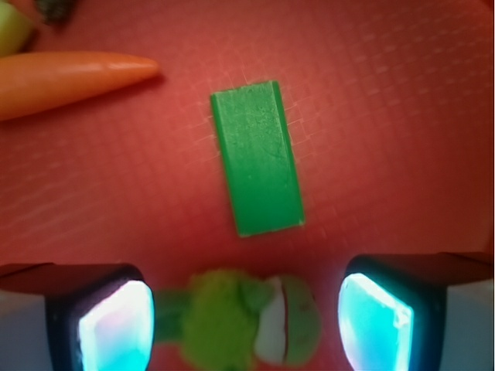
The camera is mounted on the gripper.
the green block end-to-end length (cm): 6.0
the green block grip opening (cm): 2.9
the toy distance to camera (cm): 9.3
